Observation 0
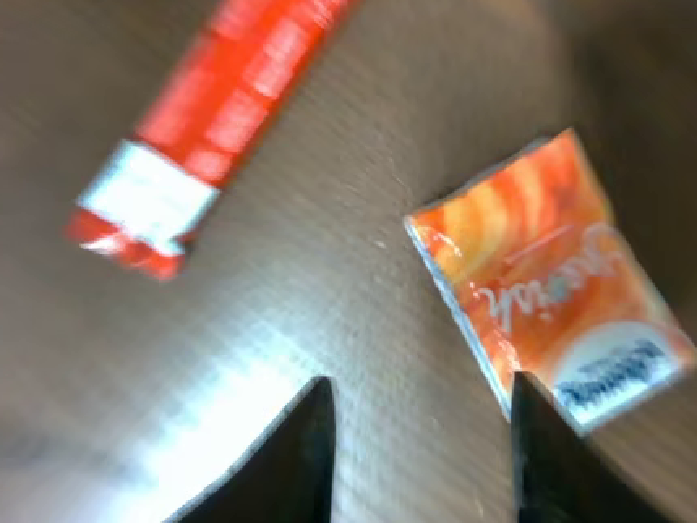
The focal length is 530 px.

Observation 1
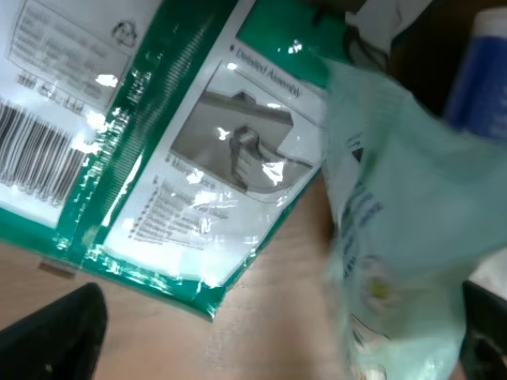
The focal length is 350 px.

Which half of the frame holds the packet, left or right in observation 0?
right
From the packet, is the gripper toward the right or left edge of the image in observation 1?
right
